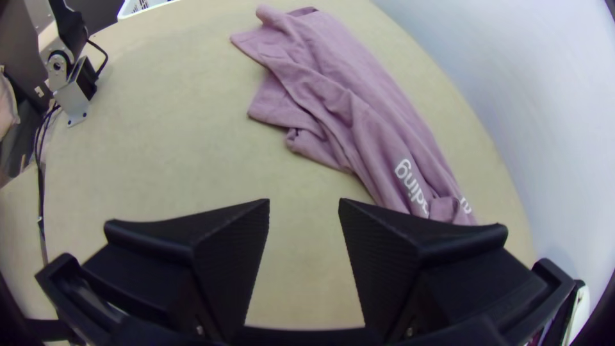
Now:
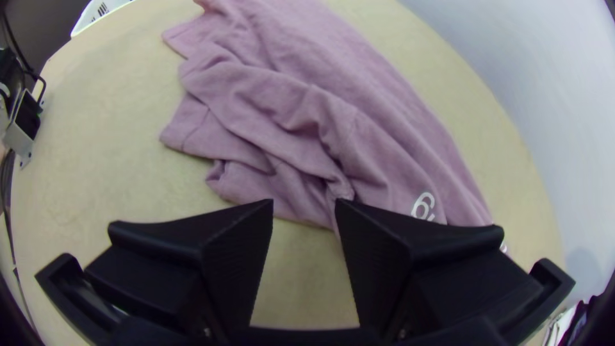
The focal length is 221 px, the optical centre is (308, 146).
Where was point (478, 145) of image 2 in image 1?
[454, 143]
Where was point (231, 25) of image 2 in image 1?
[293, 43]
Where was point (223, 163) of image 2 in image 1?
[296, 130]
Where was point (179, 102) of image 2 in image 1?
[257, 90]
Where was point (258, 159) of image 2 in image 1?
[318, 129]
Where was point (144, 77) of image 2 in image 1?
[220, 68]
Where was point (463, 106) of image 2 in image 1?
[445, 117]
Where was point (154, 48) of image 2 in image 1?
[224, 47]
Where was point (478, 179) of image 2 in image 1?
[451, 165]
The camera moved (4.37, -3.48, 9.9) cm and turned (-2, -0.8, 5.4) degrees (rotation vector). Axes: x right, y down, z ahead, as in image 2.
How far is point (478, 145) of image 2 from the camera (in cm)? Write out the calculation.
Same point in image 1: (454, 143)
Lens distortion: too large to triangulate
Depth by eye ≈ 19.1 cm
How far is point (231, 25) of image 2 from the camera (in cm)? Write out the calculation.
Same point in image 1: (293, 43)
Lens distortion: too large to triangulate
Depth by eye ≈ 18.2 cm
